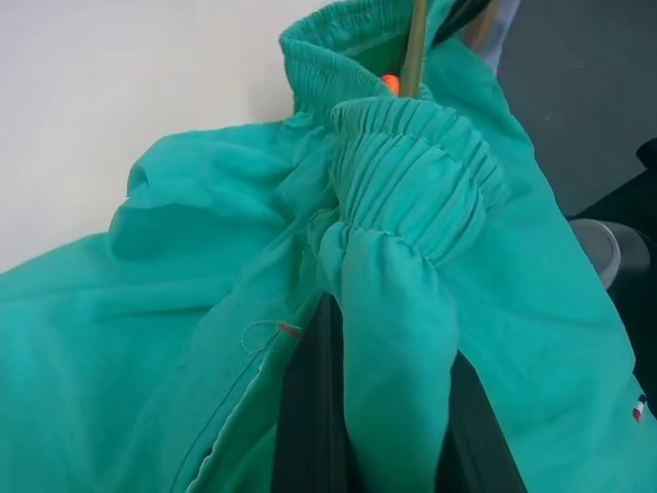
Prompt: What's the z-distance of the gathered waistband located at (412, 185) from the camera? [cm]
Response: Its depth is about 7.4 cm.

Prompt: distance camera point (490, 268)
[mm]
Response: It's about 118 mm away.

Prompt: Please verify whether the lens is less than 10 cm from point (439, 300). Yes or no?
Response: yes

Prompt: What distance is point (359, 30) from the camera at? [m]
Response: 0.152 m.

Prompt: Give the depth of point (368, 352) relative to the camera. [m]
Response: Looks like 0.063 m.

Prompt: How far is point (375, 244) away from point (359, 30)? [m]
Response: Best guess: 0.119 m.

